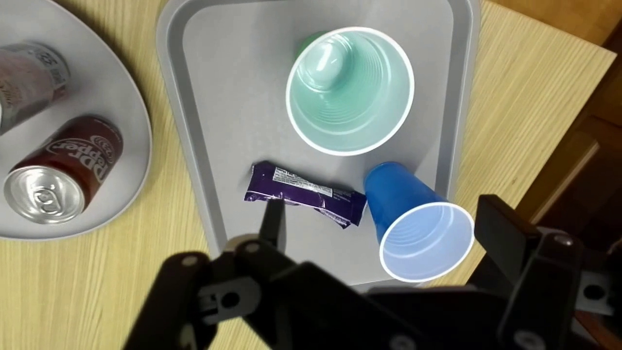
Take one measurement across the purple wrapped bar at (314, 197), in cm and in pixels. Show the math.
Actual span ≈ 14.2 cm
Edge pixels: (250, 179), (363, 211)
Span in the image = √((363 − 250)² + (211 − 179)²) = 117 px
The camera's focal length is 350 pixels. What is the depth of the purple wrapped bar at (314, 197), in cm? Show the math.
Depth = focal length × actual span / span in the image = 350 × 14.2 / 117 = 42.5 cm
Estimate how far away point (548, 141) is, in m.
0.442
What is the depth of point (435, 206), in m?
0.377
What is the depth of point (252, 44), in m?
0.338
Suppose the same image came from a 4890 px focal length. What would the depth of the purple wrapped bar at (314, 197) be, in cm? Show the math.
Depth = focal length × actual span / span in the image = 4890 × 14.2 / 117 = 593.5 cm
